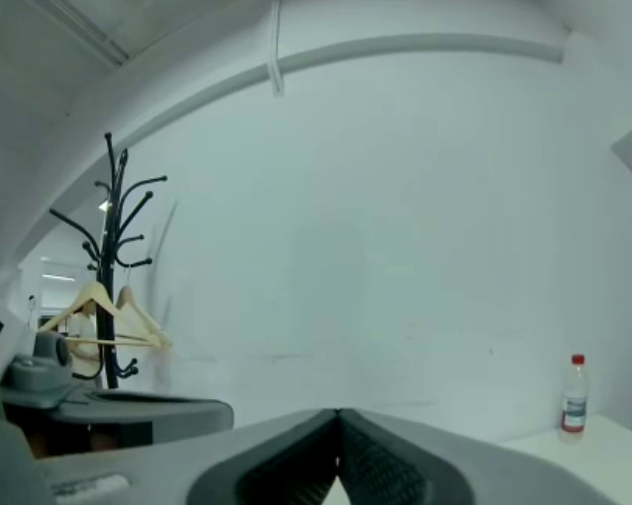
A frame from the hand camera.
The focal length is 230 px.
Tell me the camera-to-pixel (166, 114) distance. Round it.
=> 41 inches
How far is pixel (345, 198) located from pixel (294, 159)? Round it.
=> 9 inches
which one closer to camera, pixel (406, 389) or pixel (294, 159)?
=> pixel (406, 389)
